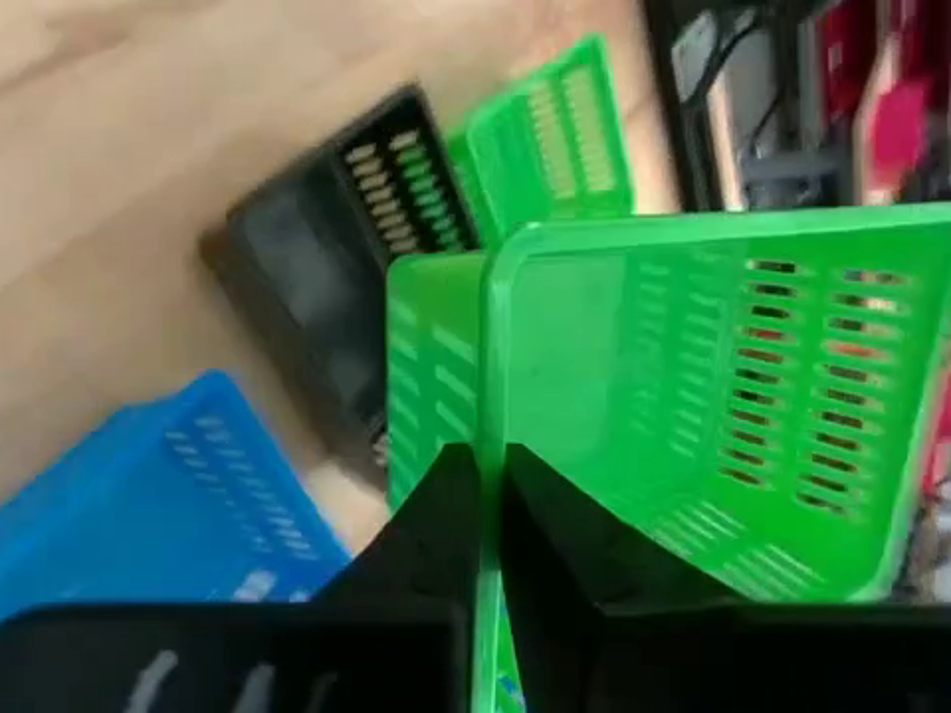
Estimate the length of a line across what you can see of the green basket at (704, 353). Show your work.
Physical size ≈ 13.4 cm
Edges: (389, 403), (936, 403)
Size in the image = 936 - 389 = 547 px
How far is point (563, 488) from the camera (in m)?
0.09
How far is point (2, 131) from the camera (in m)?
0.20
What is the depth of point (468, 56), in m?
0.36
